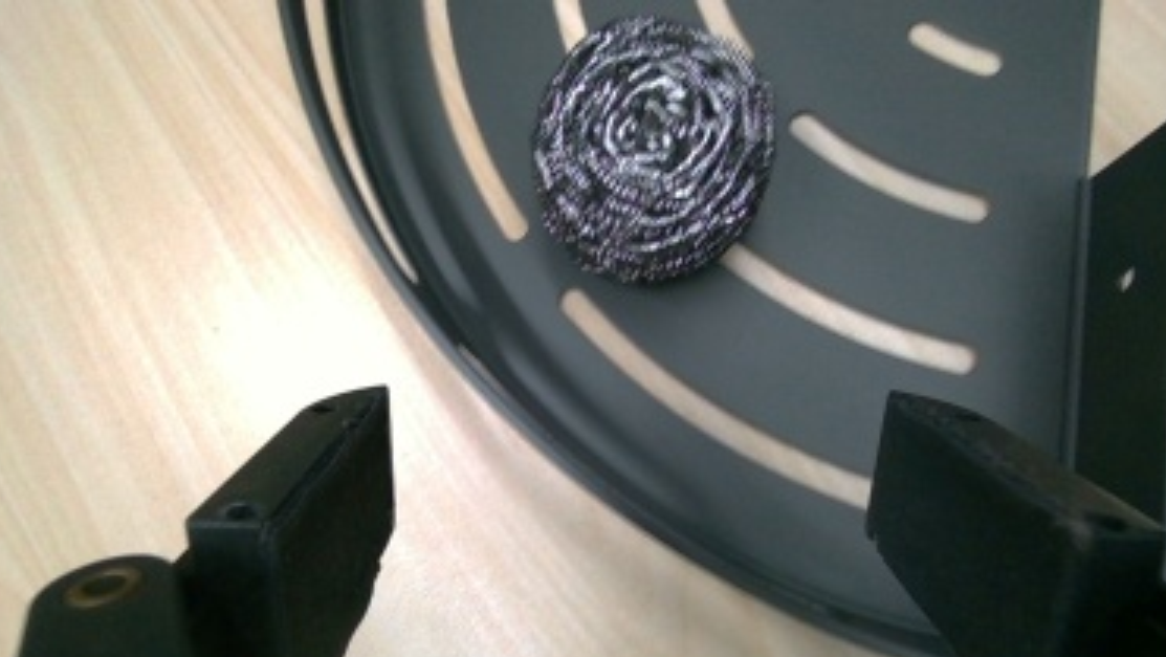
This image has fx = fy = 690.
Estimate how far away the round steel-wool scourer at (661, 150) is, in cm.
16.1
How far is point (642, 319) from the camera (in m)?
0.190
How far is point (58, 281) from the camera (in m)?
0.223
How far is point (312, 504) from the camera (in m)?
0.072
